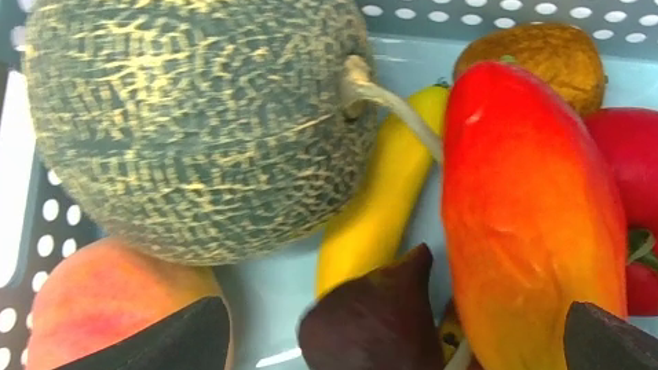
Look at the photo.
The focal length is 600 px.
What's the approach distance from the fingertips to the banana seen at (368,227)?
3.0 in
What is the fingertip distance to the mango seen at (112,292)?
4.6 in
how much left or right till im lined up with the banana seen at (368,227)
0.5 in to the left
